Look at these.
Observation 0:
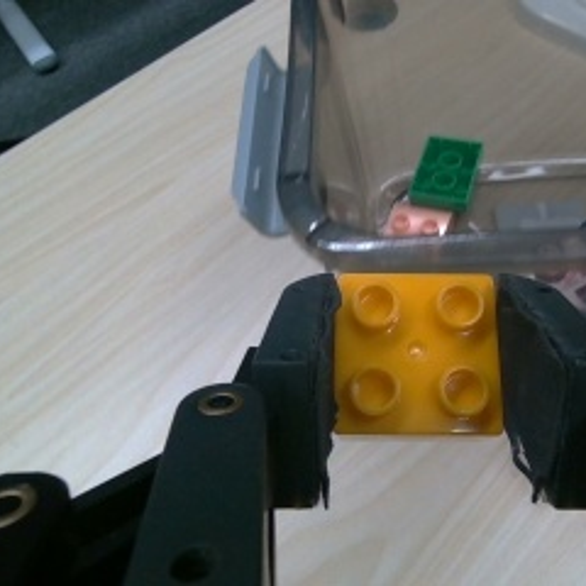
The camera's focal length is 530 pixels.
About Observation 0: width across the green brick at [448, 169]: 3.2 cm.
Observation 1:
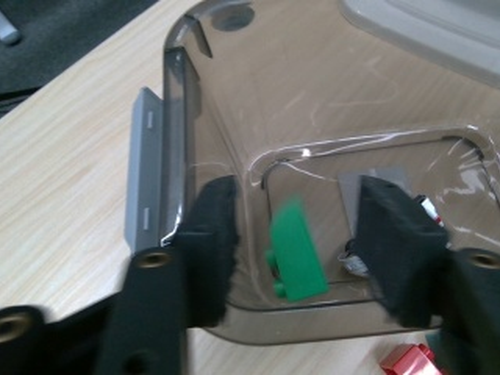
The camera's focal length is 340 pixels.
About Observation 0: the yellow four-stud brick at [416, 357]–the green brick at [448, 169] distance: 20.6 cm.
